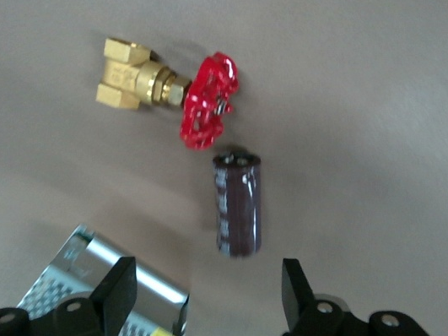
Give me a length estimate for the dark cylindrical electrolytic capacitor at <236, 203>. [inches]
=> 2.7 inches
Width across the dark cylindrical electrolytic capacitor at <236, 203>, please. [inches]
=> 1.1 inches
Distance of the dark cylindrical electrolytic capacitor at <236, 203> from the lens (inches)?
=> 7.6 inches
